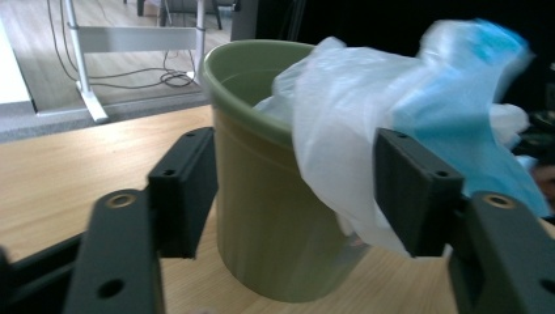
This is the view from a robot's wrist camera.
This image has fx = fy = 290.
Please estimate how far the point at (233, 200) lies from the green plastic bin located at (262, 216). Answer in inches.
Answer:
Approximately 1.1 inches
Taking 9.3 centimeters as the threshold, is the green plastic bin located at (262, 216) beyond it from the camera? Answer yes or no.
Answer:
Yes
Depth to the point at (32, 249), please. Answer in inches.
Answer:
Approximately 10.8 inches
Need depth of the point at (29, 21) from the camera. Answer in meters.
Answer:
Approximately 2.456 meters
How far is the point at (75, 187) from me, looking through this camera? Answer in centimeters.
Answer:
Approximately 34.4 centimeters
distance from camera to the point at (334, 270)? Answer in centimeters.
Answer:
Approximately 24.5 centimeters
